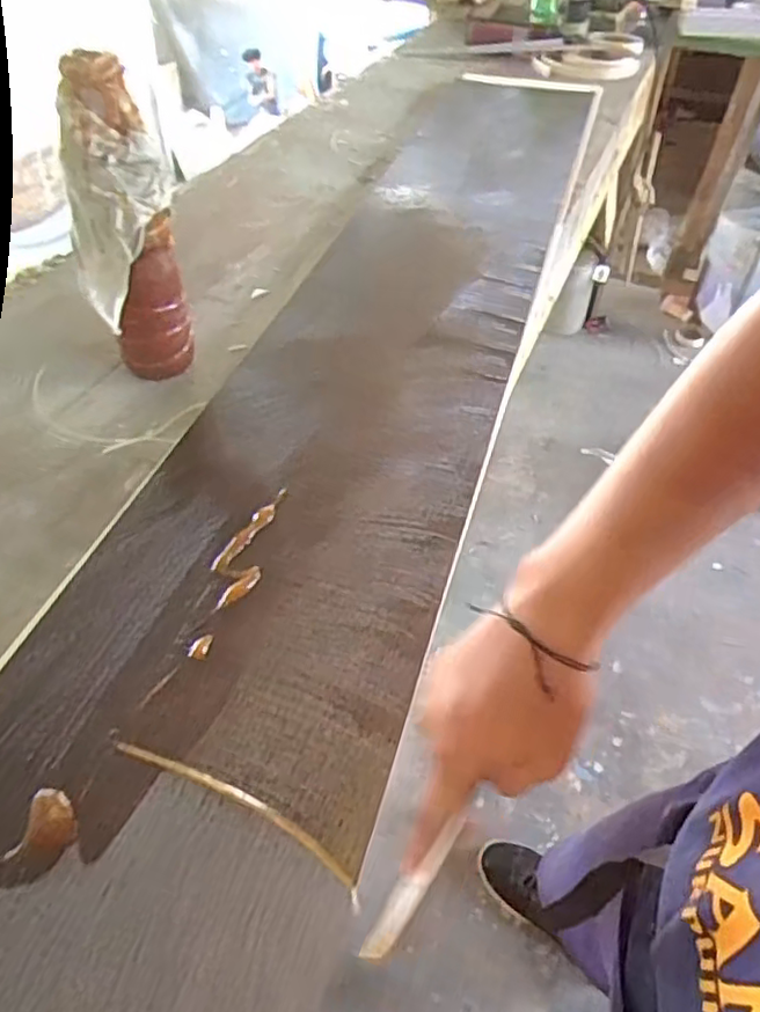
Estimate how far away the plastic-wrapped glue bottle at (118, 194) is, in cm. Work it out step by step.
Endpoints: (99, 51), (145, 380)
True size ≈ 33.2 cm
Size in pixels = √((145 - 99)² + (380 - 51)²) = 332 px
Focal length ≈ 710 px
Distance from the camera = focal length × true size / size in pixels = 710 × 33.2 / 332 = 71.0 cm
